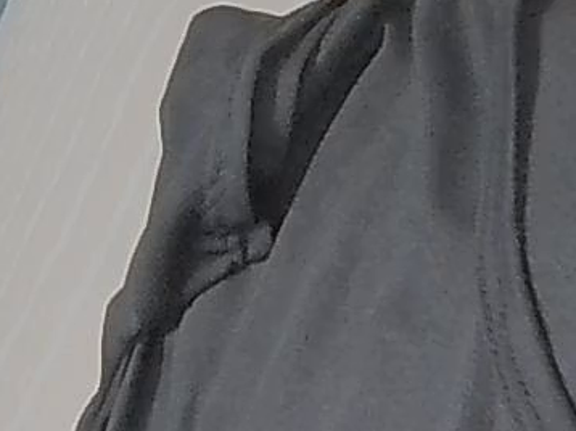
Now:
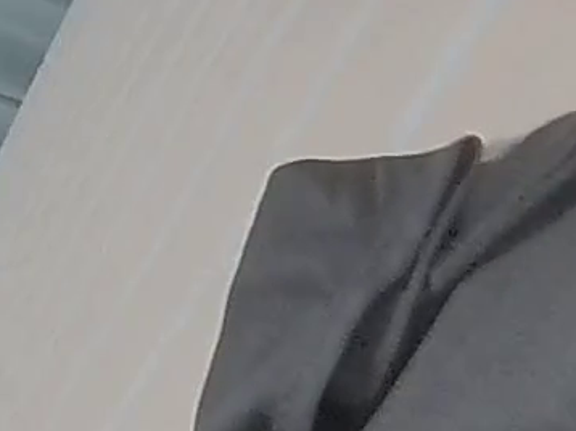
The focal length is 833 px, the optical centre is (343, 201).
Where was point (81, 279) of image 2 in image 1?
[7, 267]
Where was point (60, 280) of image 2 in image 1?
out of view
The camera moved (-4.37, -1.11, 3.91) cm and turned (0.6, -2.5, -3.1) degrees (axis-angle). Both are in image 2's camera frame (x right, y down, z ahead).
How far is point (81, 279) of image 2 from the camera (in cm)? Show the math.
Same point in image 1: (7, 267)
Lens distortion: too large to triangulate
Estimated depth ≈ 57.3 cm
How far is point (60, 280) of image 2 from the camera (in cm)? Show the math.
Same point in image 1: out of view, so can't triangulate
Estimated depth ≈ 62.9 cm
